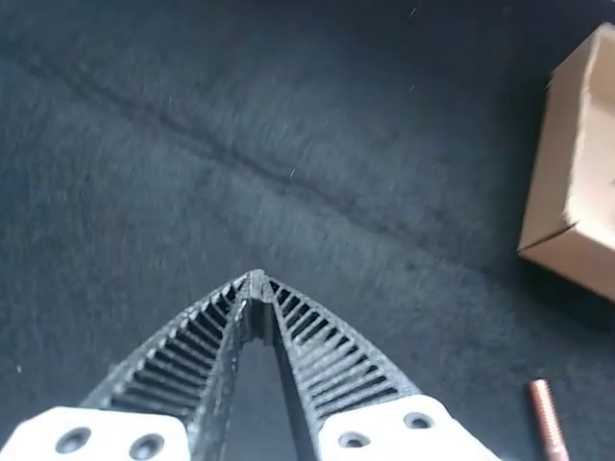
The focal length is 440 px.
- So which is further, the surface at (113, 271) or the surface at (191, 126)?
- the surface at (191, 126)
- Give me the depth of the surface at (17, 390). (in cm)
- 14.5 cm
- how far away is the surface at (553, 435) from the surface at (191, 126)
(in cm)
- 20.1 cm
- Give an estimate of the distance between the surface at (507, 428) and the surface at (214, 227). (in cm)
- 14.4 cm
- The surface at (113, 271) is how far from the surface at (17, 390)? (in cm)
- 4.9 cm
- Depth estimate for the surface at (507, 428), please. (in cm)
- 17.6 cm
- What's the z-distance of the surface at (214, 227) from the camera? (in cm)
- 18.1 cm
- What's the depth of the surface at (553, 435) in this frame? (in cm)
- 17.8 cm
